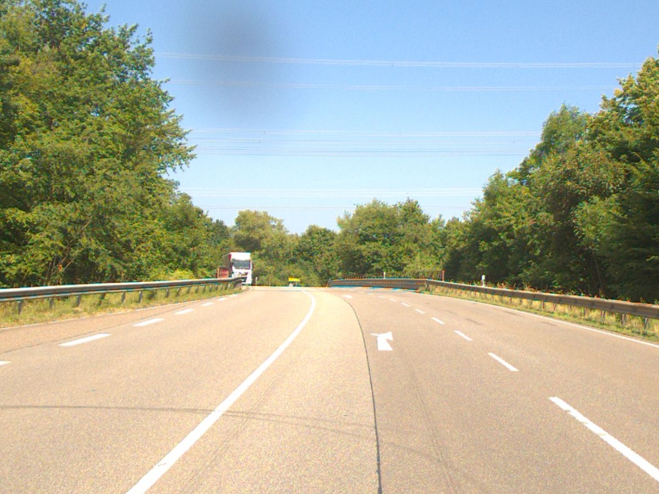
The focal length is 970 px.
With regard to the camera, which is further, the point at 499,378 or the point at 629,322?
the point at 629,322

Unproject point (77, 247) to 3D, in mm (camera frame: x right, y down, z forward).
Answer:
(-11794, 20, 46867)

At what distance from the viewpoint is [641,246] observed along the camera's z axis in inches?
1262

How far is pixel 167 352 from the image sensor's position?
53.8 feet

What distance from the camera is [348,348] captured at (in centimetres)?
1751

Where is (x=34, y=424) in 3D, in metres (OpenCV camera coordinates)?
(-2.72, 1.57, 9.27)

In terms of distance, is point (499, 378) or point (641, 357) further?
point (641, 357)

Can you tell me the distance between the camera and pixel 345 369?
46.2ft

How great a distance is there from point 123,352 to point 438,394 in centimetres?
689

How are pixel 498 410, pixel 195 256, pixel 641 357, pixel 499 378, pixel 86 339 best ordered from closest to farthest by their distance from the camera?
pixel 498 410 < pixel 499 378 < pixel 641 357 < pixel 86 339 < pixel 195 256

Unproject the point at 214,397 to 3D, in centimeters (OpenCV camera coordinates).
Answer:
(-128, 160, 1101)

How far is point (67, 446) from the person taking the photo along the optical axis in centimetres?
817

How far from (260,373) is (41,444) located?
213 inches

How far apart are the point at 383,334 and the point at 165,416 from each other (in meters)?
12.0

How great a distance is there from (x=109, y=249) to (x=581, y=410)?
3840cm

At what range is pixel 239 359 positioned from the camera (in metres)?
15.4

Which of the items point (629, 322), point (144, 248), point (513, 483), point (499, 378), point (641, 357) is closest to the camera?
point (513, 483)

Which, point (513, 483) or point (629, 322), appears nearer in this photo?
point (513, 483)

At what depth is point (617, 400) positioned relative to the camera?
35.5 ft

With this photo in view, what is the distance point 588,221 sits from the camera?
40018mm

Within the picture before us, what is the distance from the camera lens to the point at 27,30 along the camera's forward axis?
5107 cm

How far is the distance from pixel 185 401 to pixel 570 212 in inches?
1372

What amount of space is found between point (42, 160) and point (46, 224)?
11.3 ft
